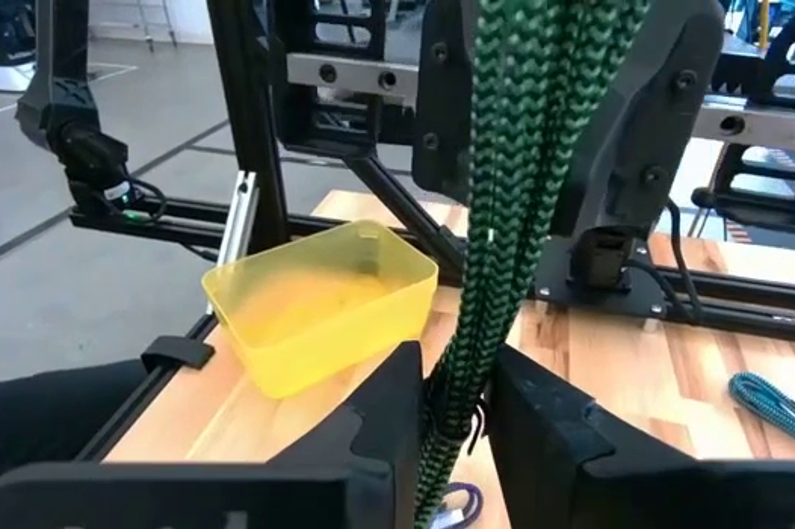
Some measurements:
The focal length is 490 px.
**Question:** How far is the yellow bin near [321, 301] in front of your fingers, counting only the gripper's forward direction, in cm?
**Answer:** About 36.4 centimetres.

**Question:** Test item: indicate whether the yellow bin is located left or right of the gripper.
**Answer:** Hmm, left.

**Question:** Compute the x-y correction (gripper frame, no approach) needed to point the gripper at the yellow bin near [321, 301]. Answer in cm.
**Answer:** Move 10.4 centimetres left and 14.6 centimetres down.

